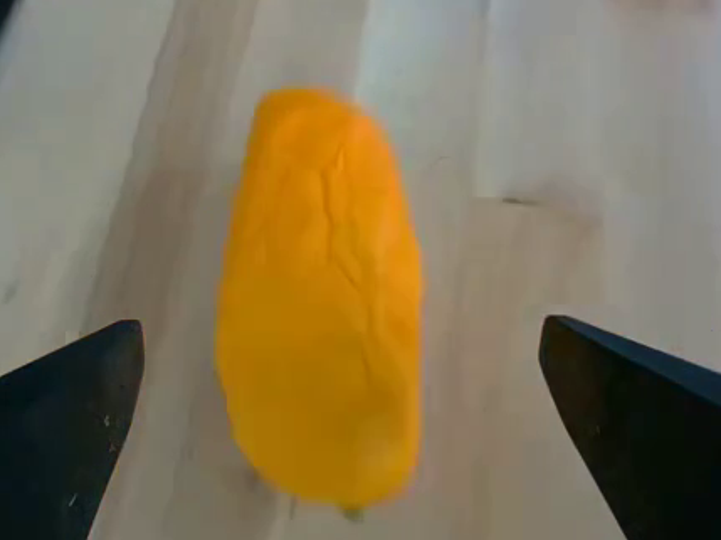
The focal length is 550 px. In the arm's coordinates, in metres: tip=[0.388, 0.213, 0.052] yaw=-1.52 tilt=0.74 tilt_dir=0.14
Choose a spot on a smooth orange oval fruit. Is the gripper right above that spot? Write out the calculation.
Smooth orange oval fruit: pixel (321, 298)
Going straight down, the gripper lands at: (357, 359)
Error right in the image ≈ -0.007 m
Error up in the image ≈ 0.013 m
Image right, in the arm's axes = (cos(yaw), sin(yaw)) = (cos(-1.52), sin(-1.52)) = (0.051, -0.999)
Image up, in the arm's axes = (-sin(yaw), cos(yaw)) = (0.999, 0.051)
Move = error right * image right + error up * image up = -0.007 * (0.051, -0.999) + 0.013 * (0.999, 0.051) = (0.013, 0.008) m
Target = tip + move = (0.388, 0.213) + (0.013, 0.008) = (0.401, 0.221) m
Distance to move = sqrt(0.013^2 + 0.008^2) = 0.015 m
Lined up (within 0.02 m)? 0.015 < 0.02, so yes
